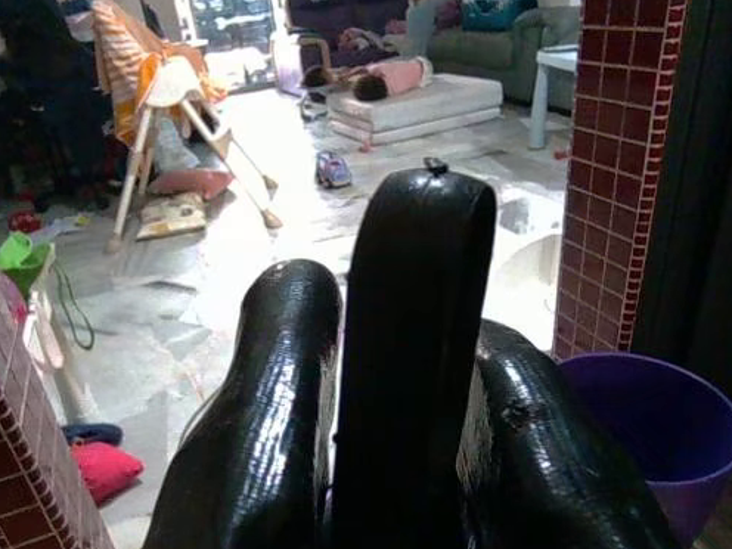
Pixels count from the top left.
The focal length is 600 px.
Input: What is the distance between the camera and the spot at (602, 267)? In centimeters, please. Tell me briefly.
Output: The camera sees the spot at (602, 267) at a depth of 100.1 centimeters.
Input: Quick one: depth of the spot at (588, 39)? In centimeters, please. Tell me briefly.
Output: The estimated depth of the spot at (588, 39) from the camera is 92.6 centimeters.
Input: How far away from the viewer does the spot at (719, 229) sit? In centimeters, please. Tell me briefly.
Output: Seen from the camera, the spot at (719, 229) lies at a depth of 90.5 centimeters.
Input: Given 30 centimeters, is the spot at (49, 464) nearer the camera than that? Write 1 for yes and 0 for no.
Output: 0
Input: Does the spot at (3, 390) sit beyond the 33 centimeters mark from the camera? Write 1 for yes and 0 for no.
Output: 1
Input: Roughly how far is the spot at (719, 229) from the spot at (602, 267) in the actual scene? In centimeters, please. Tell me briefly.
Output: The spot at (719, 229) and the spot at (602, 267) sit about 17.2 centimeters from each other.
